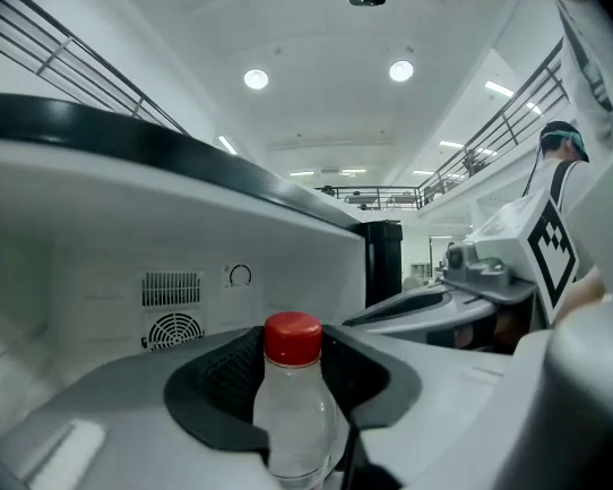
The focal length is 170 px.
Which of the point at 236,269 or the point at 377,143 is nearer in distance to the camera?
the point at 236,269

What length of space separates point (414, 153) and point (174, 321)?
27.356 ft

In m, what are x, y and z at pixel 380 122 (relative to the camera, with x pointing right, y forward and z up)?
(2.568, 4.859, 4.101)

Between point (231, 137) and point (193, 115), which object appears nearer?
point (193, 115)

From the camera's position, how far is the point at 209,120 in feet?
11.616

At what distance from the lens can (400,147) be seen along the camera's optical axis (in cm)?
592.6

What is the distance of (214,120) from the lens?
12.134 ft

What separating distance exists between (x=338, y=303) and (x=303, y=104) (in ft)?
19.534

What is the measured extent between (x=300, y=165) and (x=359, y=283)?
324.76 inches

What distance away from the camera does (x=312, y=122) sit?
5073mm

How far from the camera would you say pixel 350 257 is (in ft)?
0.824

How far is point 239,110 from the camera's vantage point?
418.8cm

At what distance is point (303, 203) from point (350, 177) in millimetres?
9160

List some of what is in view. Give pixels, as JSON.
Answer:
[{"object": "red cap", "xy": [293, 340]}]

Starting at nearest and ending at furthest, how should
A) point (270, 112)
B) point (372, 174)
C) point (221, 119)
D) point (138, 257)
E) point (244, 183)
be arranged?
1. point (244, 183)
2. point (138, 257)
3. point (221, 119)
4. point (270, 112)
5. point (372, 174)

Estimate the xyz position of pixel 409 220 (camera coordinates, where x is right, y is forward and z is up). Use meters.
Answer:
(3.446, 5.251, 0.819)

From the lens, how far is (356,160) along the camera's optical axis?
707.6cm

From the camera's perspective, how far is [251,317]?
0.312 m
